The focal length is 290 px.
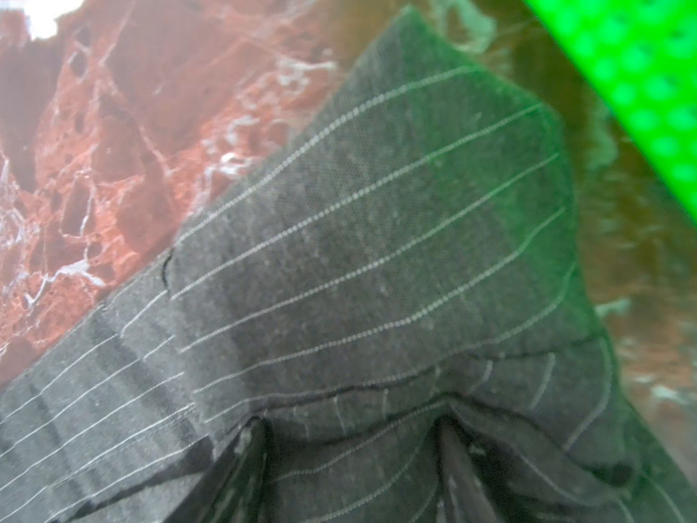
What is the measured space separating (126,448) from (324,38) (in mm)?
175

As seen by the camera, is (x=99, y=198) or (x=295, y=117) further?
(x=99, y=198)

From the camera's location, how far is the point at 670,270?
0.274 feet

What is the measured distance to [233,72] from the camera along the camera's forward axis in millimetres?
118

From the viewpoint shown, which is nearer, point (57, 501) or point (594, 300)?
point (594, 300)

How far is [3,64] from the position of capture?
152 mm

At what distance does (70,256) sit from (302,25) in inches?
5.72

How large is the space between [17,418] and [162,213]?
0.413 ft

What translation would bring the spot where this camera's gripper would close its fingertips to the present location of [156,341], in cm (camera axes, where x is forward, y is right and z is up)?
(2.1, -7.4, 2.2)

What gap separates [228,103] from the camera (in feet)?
0.390

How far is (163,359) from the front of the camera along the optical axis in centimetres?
11.5

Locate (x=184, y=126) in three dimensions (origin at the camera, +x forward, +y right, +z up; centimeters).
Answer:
(12.4, -7.0, 5.4)

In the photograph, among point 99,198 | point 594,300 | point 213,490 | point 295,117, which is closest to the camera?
point 213,490

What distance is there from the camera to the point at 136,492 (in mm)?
127

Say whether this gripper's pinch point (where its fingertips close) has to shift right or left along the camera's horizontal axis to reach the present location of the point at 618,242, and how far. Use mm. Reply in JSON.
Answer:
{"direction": "right", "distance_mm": 81}

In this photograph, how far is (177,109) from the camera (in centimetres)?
12.5

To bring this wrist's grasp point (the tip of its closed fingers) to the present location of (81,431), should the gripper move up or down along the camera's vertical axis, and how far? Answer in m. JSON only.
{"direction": "down", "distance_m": 0.021}

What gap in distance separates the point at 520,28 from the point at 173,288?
14.3cm

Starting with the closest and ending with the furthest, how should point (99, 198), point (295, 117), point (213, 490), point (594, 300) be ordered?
point (213, 490)
point (594, 300)
point (295, 117)
point (99, 198)

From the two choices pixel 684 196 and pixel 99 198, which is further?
pixel 99 198

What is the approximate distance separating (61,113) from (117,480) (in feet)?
0.534

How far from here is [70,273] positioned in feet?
0.462

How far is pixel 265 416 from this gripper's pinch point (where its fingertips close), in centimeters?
2.5

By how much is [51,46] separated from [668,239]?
0.260 m

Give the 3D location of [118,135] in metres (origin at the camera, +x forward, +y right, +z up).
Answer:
(0.133, -0.104, 0.054)

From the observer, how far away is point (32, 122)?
147 millimetres

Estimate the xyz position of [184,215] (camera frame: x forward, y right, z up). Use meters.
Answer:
(0.124, -0.070, 0.018)
